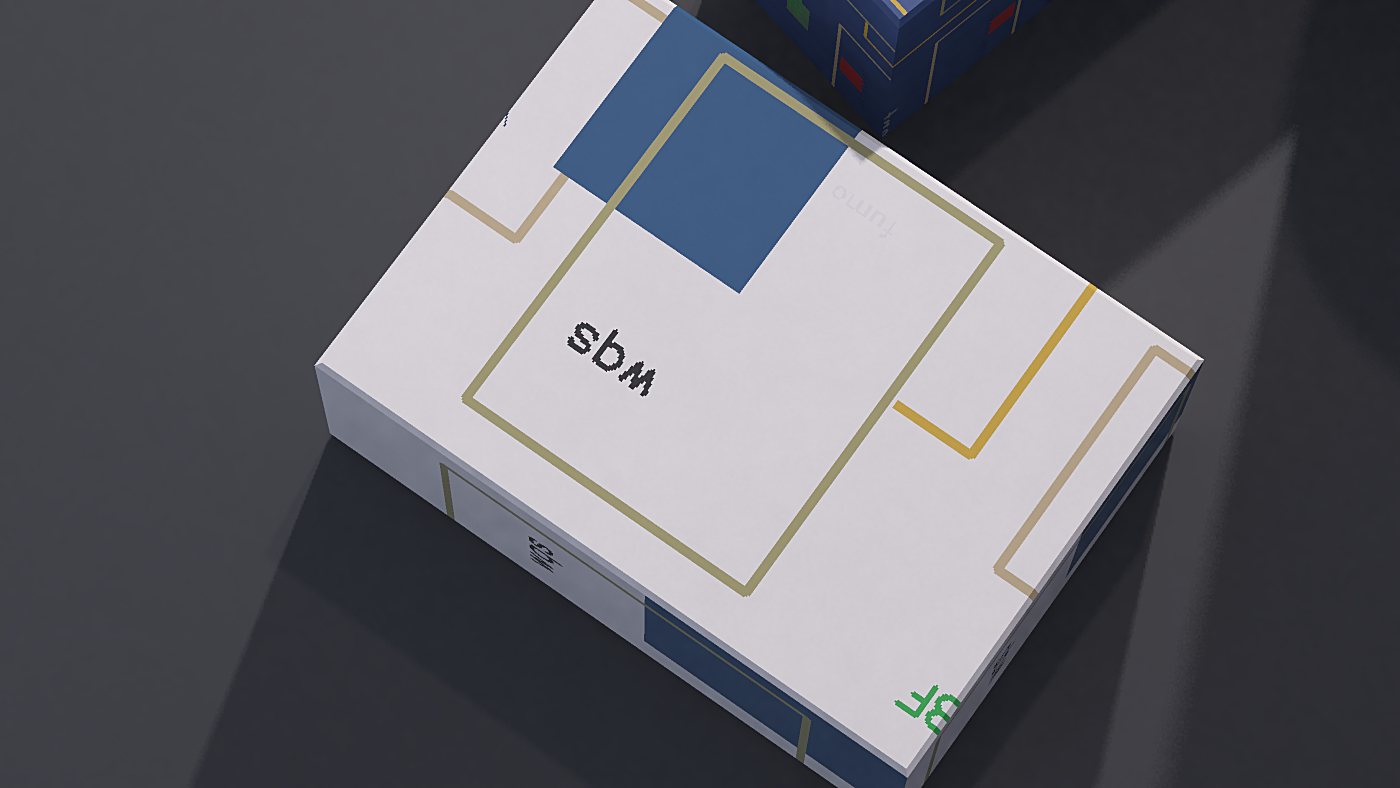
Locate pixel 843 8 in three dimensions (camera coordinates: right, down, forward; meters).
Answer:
(0.021, -0.056, 0.684)

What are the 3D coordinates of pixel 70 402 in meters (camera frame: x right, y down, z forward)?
(-0.093, 0.001, 0.701)

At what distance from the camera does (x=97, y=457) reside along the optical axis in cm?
69.9

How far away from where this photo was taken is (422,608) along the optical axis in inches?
27.31

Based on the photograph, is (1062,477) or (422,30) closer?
(1062,477)

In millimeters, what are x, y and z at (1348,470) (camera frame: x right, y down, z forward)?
(96, 11, 701)

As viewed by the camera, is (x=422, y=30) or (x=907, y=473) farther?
(x=422, y=30)

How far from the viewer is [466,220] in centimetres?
67.1

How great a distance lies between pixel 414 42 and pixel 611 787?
119mm

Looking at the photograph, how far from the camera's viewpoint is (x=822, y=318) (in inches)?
26.29

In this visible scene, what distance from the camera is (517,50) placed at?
718mm

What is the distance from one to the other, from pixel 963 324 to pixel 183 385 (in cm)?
11.9

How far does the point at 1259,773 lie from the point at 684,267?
113 millimetres

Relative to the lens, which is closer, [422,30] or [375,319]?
[375,319]

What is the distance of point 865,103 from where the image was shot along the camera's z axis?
70.8 centimetres

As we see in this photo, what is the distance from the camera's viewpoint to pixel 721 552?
0.658 metres

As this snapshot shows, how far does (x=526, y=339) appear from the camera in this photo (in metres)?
0.666

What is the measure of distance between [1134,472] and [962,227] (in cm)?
4.4

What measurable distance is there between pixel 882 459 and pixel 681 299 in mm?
37

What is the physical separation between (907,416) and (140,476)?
11.7cm

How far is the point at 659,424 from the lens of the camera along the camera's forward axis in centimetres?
66.3
